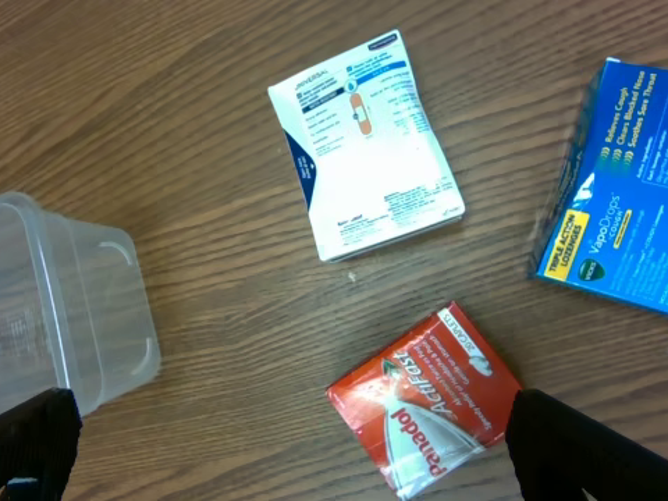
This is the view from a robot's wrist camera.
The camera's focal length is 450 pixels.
Ignoring sideways offset, the blue box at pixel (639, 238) is ahead of the fingertips along the approach axis by 122 millimeters.
Ignoring sideways offset, the red packet is ahead of the fingertips along the approach axis by 110 millimeters.
Ignoring sideways offset, the container at pixel (2, 301) is ahead of the fingertips along the approach axis by 241 millimeters.
Horizontally, the red packet is offset from the gripper to the right.
From the hand's current position, the container at pixel (2, 301) is to the left.
Compared with the jaws, the blue box is off to the right.
